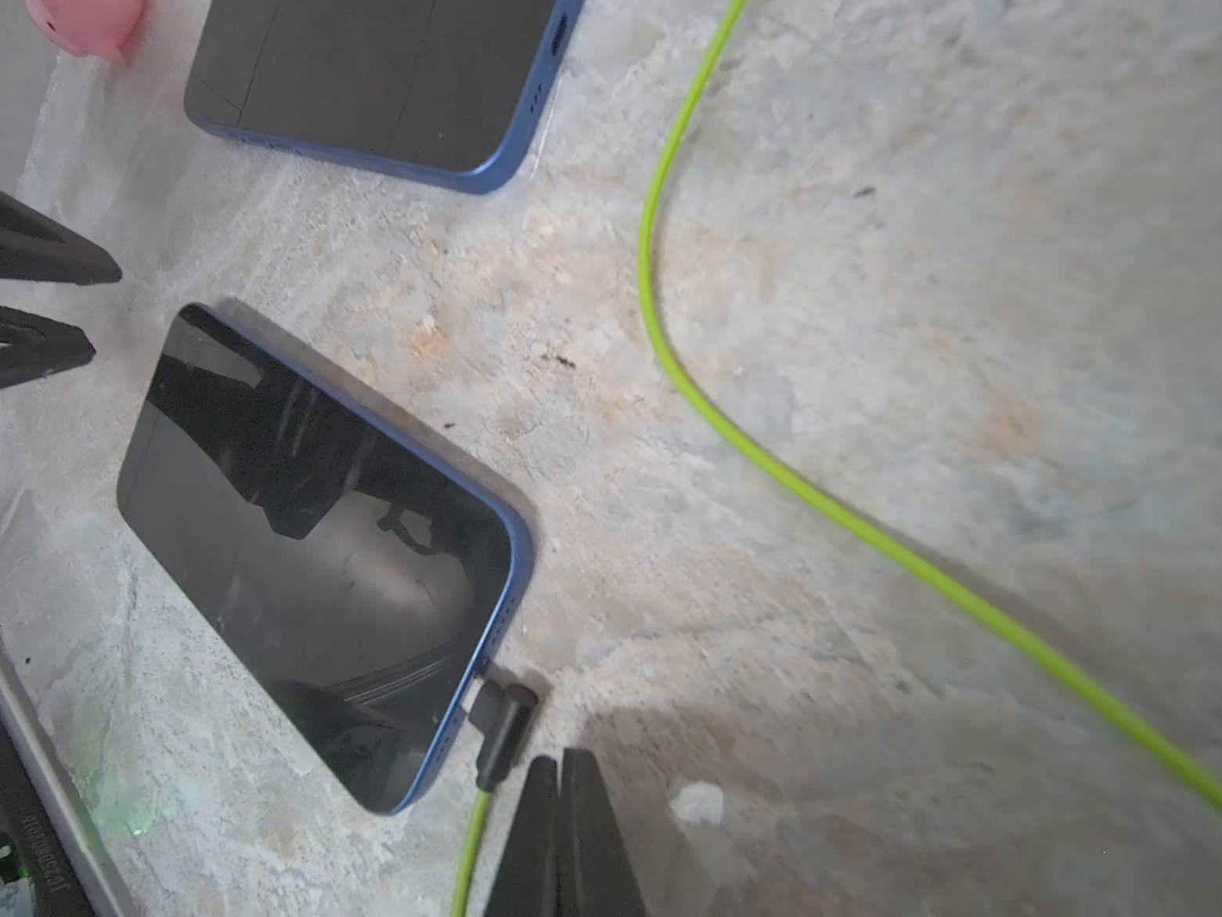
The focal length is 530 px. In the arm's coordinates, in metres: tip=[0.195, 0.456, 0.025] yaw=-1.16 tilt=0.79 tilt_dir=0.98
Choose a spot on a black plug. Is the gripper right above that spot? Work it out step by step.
Black plug: at (501, 713)
Spot straight below the gripper: (583, 762)
Offset right in the image: about -0.015 m
Offset up in the image: about 0.009 m
Image right, in the arm's axes = (cos(yaw), sin(yaw)) = (cos(-1.16), sin(-1.16)) = (0.399, -0.917)
Image up, in the arm's axes = (-sin(yaw), cos(yaw)) = (0.917, 0.399)
Move = offset right * image right + offset up * image up = -0.015 * (0.399, -0.917) + 0.009 * (0.917, 0.399) = (0.002, 0.017) m
Goal = tip + move = (0.195, 0.456) + (0.002, 0.017) = (0.197, 0.473) m
Distance to move = sqrt(0.002^2 + 0.017^2) = 0.017 m
Lined up (within 0.02 m)? 0.017 < 0.02, so yes
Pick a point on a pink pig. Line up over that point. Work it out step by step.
Pink pig: at (84, 11)
Spot straight below the gripper: (583, 762)
Offset right in the image: about -0.215 m
Offset up in the image: about 0.248 m
Image right, in the arm's axes = (cos(yaw), sin(yaw)) = (cos(-1.16), sin(-1.16)) = (0.399, -0.917)
Image up, in the arm's axes = (-sin(yaw), cos(yaw)) = (0.917, 0.399)
Move = offset right * image right + offset up * image up = -0.215 * (0.399, -0.917) + 0.248 * (0.917, 0.399) = (0.142, 0.296) m
Goal = tip + move = (0.195, 0.456) + (0.142, 0.296) = (0.337, 0.752) m
Distance to move = sqrt(0.142^2 + 0.296^2) = 0.328 m
Lined up before moving (within 0.02 m)? 0.328 >= 0.02, so no
